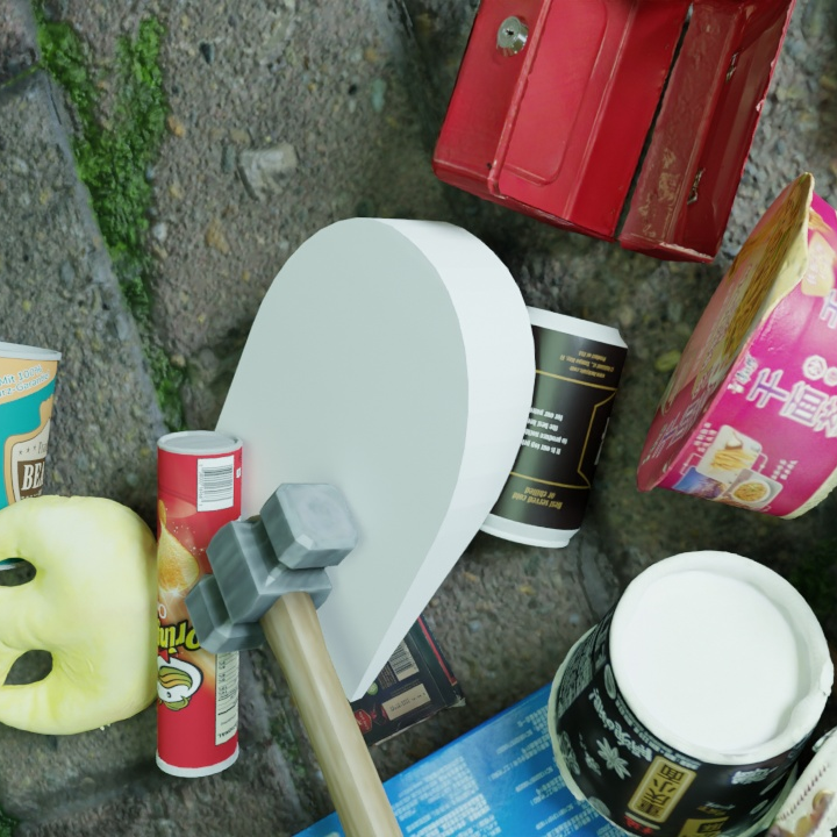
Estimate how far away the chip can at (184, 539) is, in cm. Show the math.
Edge pixels: (199, 431), (199, 776)
Actual span across the line of sight ~ 21.9 cm
Apparent span = 776 - 431 = 345 px
Focal length ~ 1070 px
Depth = focal length * actual span / apparent span = 1070 * 21.9 / 345 = 67.9 cm
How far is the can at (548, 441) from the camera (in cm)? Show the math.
Edge pixels: (580, 318), (531, 546)
Actual span across the line of sight ~ 13.5 cm
Apparent span = sqrt((580 - 531)**2 + (546 - 318)**2) = 233 px
Depth = focal length * actual span / apparent span = 1070 * 13.5 / 233 = 62.0 cm
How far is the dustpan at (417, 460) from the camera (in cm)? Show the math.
Edge pixels: (508, 268), (325, 639)
Actual span across the line of sight ~ 24.6 cm
Apparent span = sqrt((508 - 325)**2 + (639 - 268)**2) = 414 px
Depth = focal length * actual span / apparent span = 1070 * 24.6 / 414 = 63.6 cm
